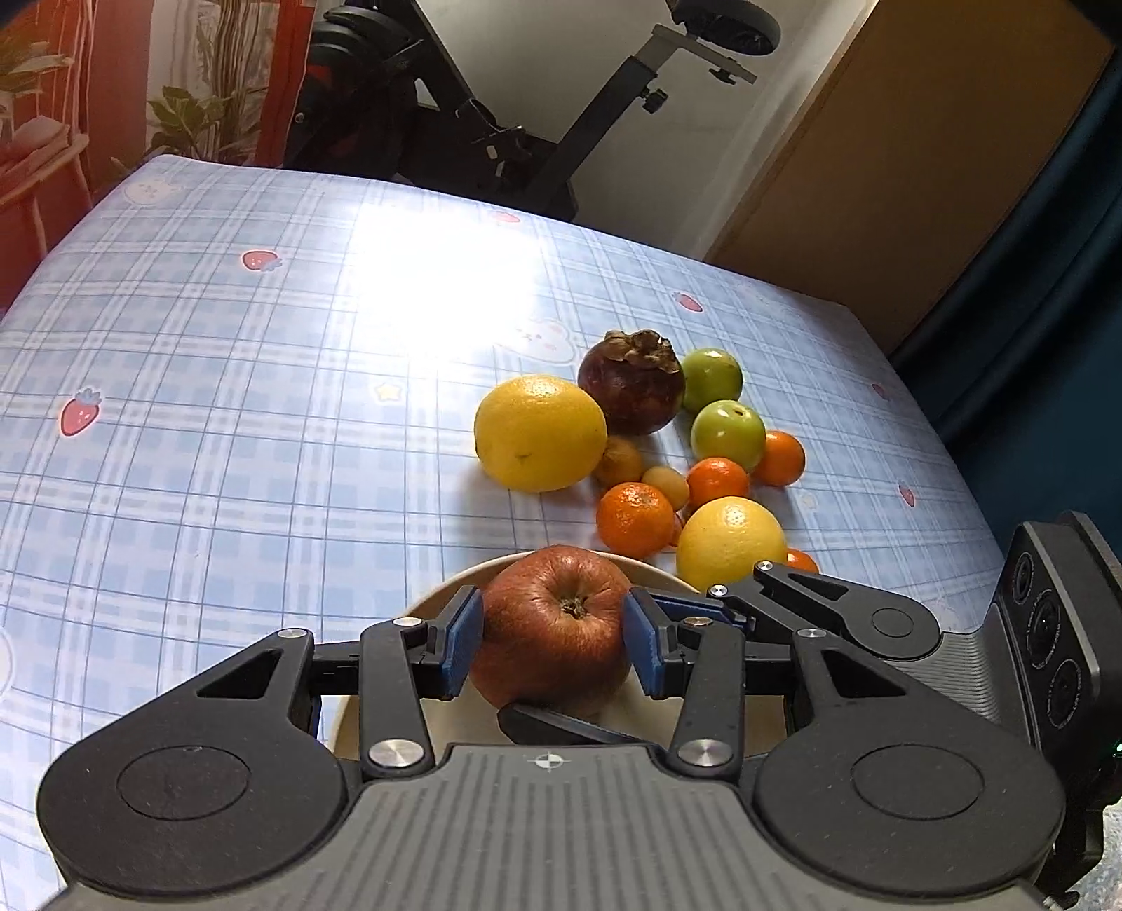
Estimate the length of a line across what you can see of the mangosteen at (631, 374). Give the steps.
True size ≈ 5.6 cm
Edges: (604, 335), (666, 425)
Size in pixels = √((666 - 604)² + (425 - 335)²) = 109 px
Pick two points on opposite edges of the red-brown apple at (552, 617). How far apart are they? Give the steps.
True size ≈ 4.7 cm
Edges: (549, 706), (556, 545)
Size in pixels = √((556 - 549)² + (706 - 545)²) = 161 px
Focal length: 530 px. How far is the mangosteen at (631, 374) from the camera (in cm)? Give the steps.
Distance = focal length × true size / size in pixels = 530 × 5.6 / 109 = 27.2 cm
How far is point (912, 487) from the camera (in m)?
0.40
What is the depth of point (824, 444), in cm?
37.4
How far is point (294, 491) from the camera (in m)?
0.20
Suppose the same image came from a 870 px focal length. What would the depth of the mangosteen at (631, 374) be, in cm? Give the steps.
Distance = focal length × true size / size in pixels = 870 × 5.6 / 109 = 44.7 cm
